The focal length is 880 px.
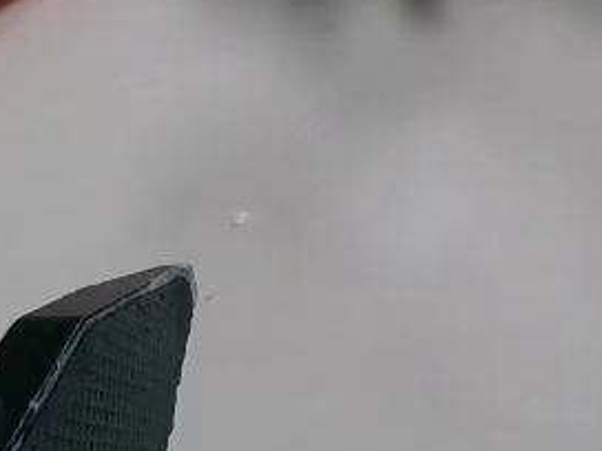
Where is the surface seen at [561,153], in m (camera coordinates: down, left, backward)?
(-0.022, -0.080, -0.262)

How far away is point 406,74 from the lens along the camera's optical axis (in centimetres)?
29.6

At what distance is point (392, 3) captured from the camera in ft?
1.06

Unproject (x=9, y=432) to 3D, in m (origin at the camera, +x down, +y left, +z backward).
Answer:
(0.015, 0.021, -0.068)

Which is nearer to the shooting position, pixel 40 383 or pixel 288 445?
pixel 40 383

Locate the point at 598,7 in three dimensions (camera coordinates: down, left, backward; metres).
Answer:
(-0.081, -0.111, -0.313)

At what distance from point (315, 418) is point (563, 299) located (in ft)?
0.23

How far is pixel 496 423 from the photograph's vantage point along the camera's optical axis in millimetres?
199

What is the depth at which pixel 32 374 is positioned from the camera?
73 millimetres

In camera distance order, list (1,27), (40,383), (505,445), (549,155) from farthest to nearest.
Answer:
1. (1,27)
2. (549,155)
3. (505,445)
4. (40,383)

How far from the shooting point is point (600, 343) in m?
0.21

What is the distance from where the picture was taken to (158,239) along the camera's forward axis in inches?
9.94

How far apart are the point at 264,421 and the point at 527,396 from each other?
0.204ft

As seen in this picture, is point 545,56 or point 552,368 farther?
point 545,56

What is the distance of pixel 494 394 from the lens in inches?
8.03

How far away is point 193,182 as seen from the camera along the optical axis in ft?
0.88

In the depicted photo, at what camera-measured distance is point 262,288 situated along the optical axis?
0.771 feet

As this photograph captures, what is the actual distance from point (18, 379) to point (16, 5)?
0.30 metres

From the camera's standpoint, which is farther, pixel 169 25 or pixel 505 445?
pixel 169 25

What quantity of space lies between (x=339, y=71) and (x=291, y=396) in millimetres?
131

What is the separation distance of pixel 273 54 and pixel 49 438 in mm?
253

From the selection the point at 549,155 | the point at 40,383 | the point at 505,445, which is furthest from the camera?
the point at 549,155

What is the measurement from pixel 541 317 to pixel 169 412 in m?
0.14
